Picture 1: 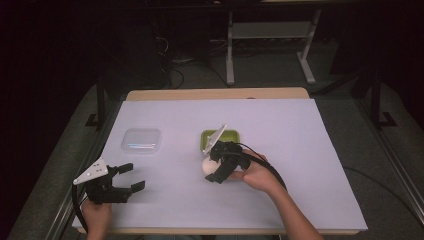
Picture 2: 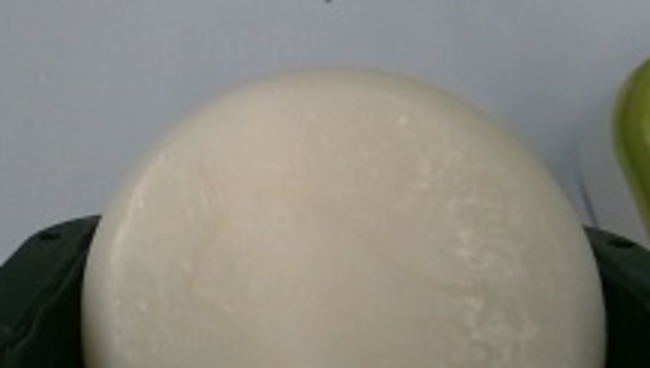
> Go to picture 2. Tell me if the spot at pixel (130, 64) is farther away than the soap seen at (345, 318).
yes
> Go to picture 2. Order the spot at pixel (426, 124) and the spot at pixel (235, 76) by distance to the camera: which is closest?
Looks like the spot at pixel (426, 124).
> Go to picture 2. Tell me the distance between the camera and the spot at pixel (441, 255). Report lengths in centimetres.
6.5cm.
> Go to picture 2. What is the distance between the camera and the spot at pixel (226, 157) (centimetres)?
Maybe 7.2cm.
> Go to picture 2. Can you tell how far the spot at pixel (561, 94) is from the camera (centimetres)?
The spot at pixel (561, 94) sits about 18.7cm away.
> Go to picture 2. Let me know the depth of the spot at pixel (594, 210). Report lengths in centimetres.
I'd say 17.3cm.
